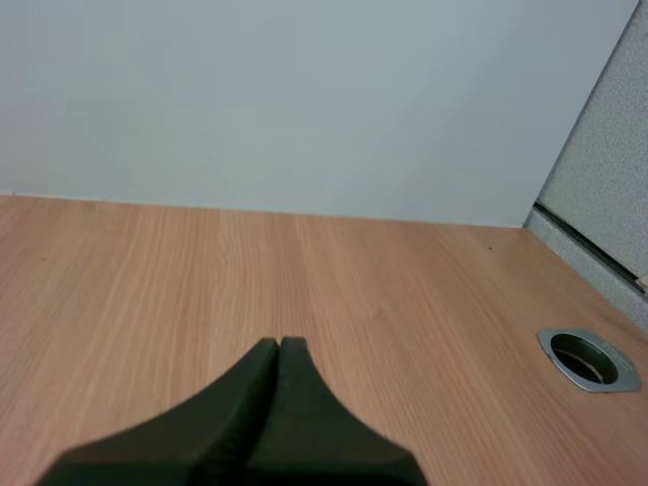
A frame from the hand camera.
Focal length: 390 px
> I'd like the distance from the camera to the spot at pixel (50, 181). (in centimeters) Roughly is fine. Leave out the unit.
39
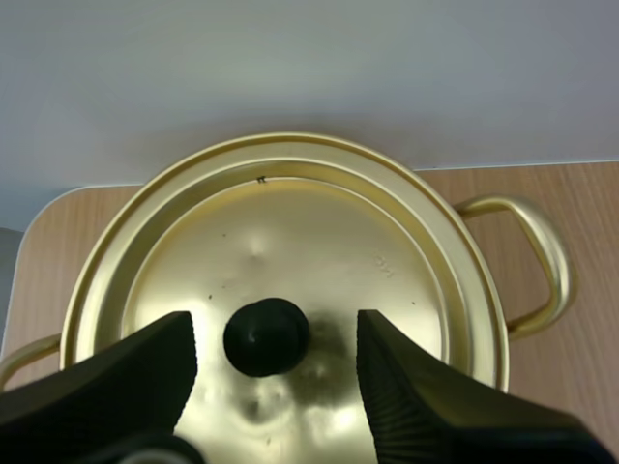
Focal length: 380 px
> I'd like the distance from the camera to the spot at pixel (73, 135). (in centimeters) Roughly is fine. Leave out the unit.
19
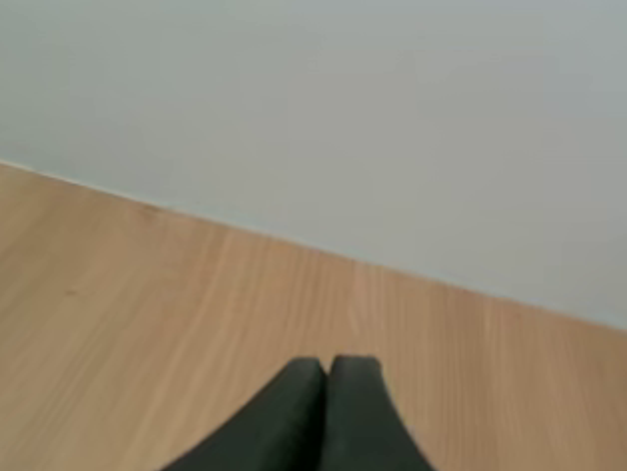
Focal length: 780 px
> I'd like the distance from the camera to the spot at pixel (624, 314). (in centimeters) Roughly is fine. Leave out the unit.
49
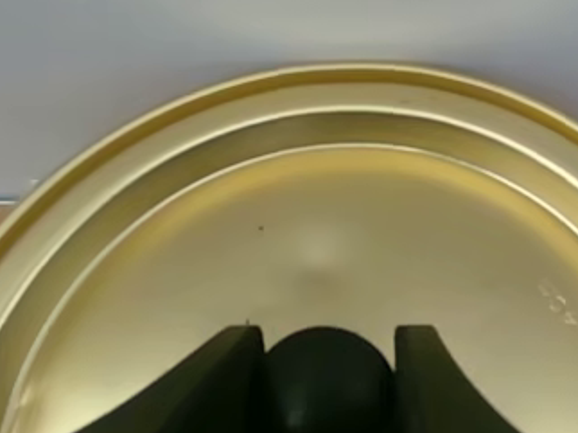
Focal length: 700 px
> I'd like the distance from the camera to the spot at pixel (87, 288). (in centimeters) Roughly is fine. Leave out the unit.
16
